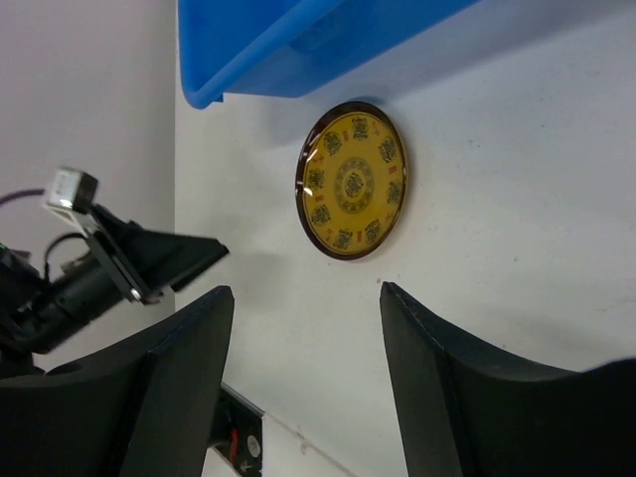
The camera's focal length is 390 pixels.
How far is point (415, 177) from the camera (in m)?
0.334
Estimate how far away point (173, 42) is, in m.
0.815
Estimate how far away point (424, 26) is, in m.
0.310
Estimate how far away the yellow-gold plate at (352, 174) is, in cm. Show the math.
Real size ~ 14.7 cm
Edges: (351, 102), (351, 258)
Size in the image = 258 - 102 = 156 px
Distance from the camera = focal length * real size / size in the image = 390 * 14.7 / 156 = 36.8 cm
